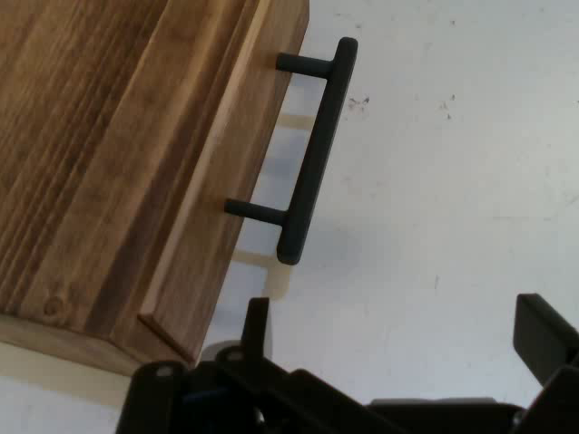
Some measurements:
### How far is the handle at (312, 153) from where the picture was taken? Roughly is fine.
0.37 m

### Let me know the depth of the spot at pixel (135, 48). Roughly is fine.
0.33 m

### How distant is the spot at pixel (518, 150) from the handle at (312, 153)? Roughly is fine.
0.18 m

